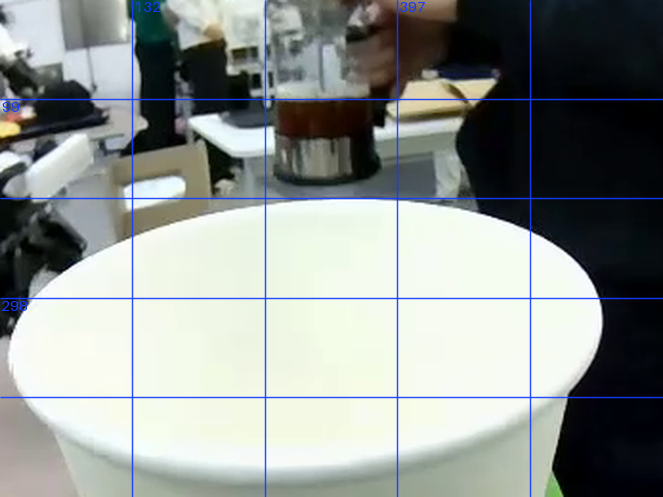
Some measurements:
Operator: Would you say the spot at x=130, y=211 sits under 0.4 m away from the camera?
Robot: no
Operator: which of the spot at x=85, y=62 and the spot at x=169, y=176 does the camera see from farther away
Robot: the spot at x=85, y=62
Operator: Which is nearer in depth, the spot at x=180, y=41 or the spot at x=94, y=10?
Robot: the spot at x=180, y=41
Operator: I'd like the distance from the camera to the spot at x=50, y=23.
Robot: 5.72 m
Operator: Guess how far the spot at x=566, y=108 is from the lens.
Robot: 0.46 m
